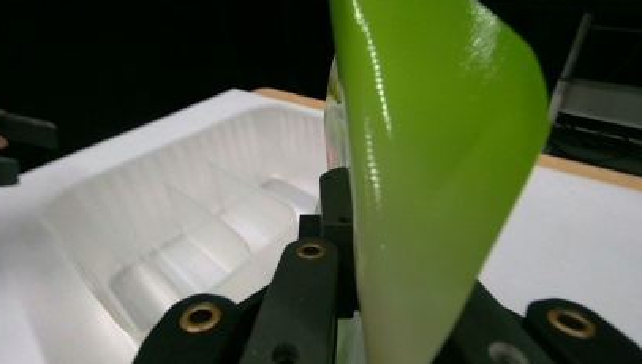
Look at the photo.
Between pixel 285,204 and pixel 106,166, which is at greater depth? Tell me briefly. Looks like pixel 106,166.
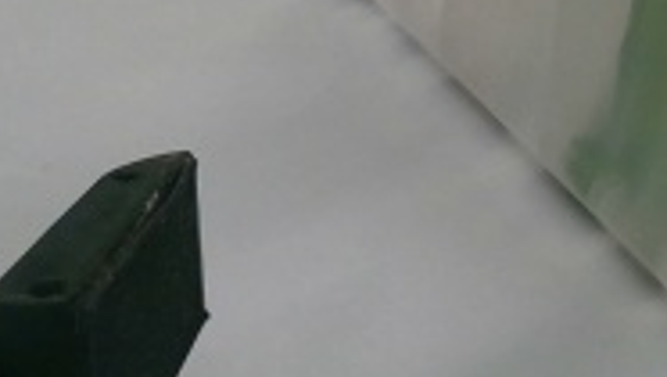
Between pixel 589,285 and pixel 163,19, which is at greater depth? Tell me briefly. Looks like pixel 163,19.
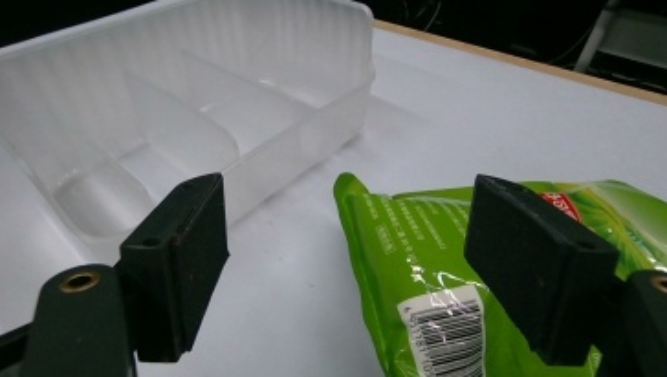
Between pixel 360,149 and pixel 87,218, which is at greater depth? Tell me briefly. Looks like pixel 360,149.
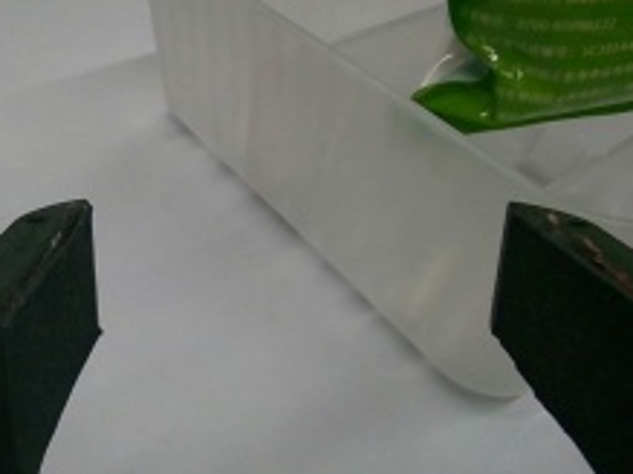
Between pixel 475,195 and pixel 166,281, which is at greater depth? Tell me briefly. Looks like pixel 166,281.
